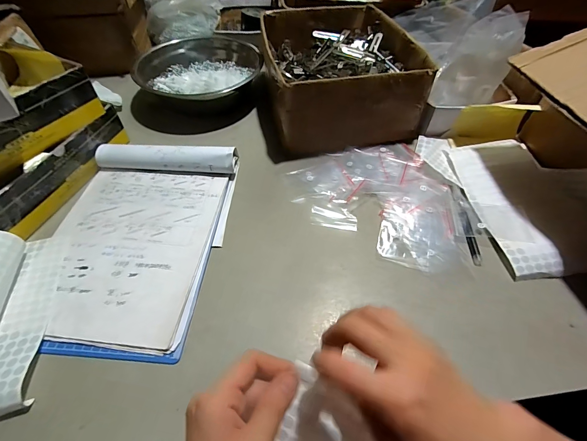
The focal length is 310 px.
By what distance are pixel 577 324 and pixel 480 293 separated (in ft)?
0.341

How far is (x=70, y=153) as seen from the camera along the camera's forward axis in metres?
0.450

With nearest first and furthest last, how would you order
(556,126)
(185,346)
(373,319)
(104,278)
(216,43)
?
1. (373,319)
2. (185,346)
3. (104,278)
4. (556,126)
5. (216,43)

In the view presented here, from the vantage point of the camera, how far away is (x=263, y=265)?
1.377 ft

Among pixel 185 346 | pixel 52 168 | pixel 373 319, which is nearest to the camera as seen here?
pixel 373 319

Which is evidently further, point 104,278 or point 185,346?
point 104,278

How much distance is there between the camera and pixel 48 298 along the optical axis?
361 mm

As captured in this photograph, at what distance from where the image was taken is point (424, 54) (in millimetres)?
520

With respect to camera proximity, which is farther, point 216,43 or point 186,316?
point 216,43

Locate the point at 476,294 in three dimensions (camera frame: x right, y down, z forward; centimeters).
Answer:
(22.4, 9.1, 37.9)

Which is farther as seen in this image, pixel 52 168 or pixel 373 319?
pixel 52 168

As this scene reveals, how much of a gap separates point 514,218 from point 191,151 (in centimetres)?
48.2

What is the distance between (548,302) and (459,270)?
0.101 metres

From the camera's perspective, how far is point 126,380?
1.029 feet

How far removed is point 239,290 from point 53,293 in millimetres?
216

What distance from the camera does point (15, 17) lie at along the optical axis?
0.545 m

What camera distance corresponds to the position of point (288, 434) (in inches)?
10.22

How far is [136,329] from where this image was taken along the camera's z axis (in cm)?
34.7

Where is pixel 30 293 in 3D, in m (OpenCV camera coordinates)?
(-0.311, 0.086, 0.366)

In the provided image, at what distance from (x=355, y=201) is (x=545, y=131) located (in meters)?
0.340

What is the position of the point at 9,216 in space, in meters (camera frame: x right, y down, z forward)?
(-0.361, -0.005, 0.393)

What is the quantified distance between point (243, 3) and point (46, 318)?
86.7 cm

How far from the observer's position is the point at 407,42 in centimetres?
55.4
